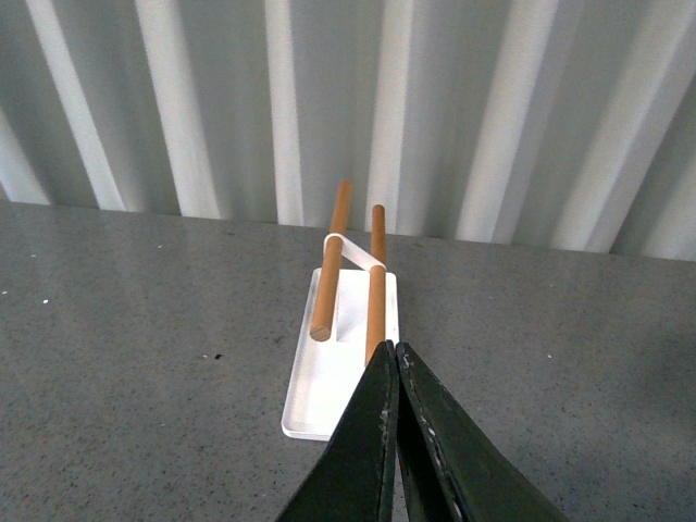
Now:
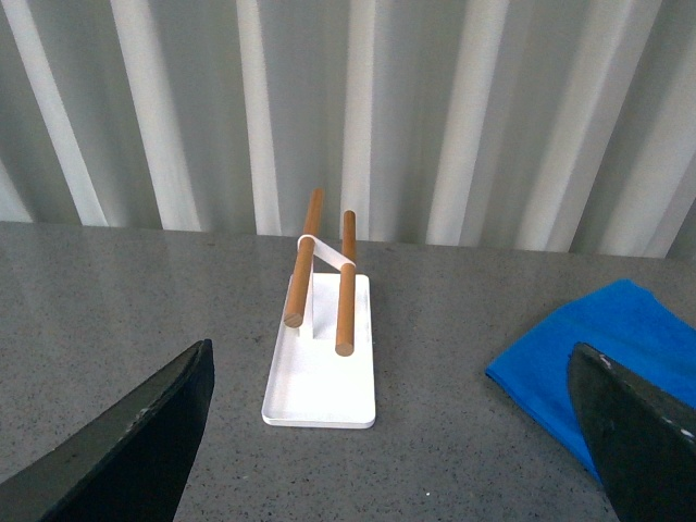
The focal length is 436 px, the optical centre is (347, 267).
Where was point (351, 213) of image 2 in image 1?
[381, 208]
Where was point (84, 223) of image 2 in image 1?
[101, 207]
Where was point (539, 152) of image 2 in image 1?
[585, 145]
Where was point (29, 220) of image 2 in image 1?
[46, 202]
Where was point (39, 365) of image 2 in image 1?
[52, 360]
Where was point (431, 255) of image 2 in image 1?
[461, 252]
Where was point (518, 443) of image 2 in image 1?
[557, 469]
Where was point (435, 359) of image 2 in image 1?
[466, 369]
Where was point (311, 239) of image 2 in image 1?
[339, 239]
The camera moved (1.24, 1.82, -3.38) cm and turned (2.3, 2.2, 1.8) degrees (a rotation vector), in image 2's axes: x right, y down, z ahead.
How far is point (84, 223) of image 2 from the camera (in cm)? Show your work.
In image 1: (101, 207)
Lens distortion: small
Corrected for the turn = (101, 207) rotated by (-2.3, -2.2, -1.8) degrees = (78, 232)
Parallax in y = 232 - 223 = 9 px, too small to triangulate
Depth ≈ 73.8 cm
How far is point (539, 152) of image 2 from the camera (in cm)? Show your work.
In image 1: (585, 145)
Lens distortion: small
Corrected for the turn = (585, 145) rotated by (-2.3, -2.2, -1.8) degrees = (558, 159)
Parallax in x = 558 - 539 = 19 px
Pixels from centre = 558 - 347 = 211 px
Depth = (focal length × move right - pixels from centre × move ahead) / parallax = (436 × 1.24 - 211 × (-3.38)) / 19 = (540.64 - (-713.18)) / 19 = 1253.82 / 19 = 66.0 cm
